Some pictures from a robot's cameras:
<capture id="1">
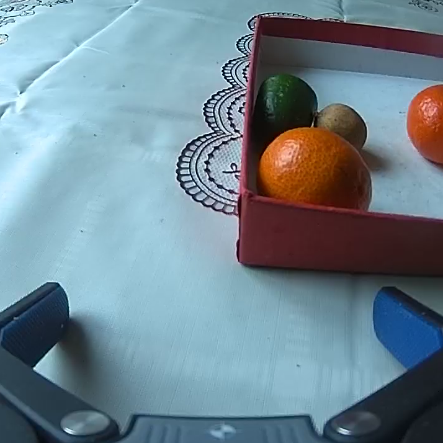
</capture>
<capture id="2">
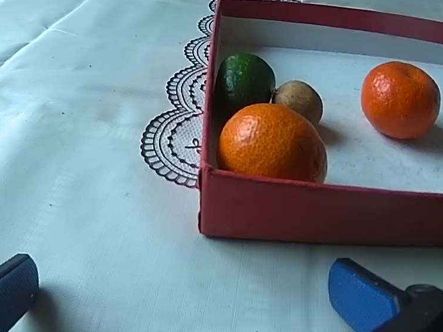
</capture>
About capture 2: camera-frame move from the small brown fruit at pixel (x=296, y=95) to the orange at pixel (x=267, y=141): 25 mm to the left, 24 mm down and 53 mm back
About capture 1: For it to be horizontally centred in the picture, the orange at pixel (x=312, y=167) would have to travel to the left.
